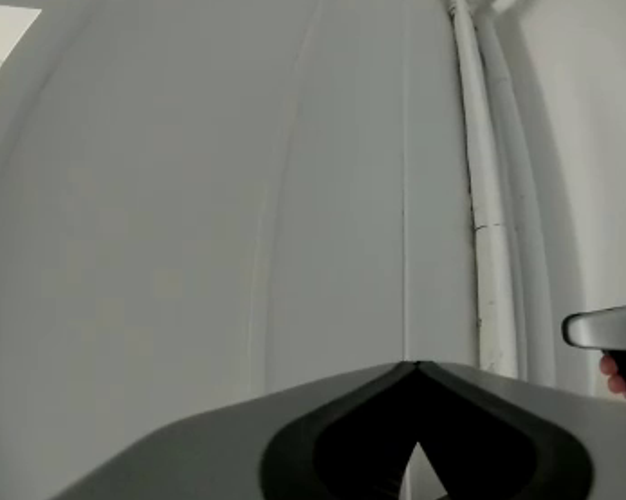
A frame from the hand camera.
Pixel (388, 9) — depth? 0.821 m.
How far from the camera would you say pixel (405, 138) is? 0.703 m.
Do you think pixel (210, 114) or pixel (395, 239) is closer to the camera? Pixel (210, 114).
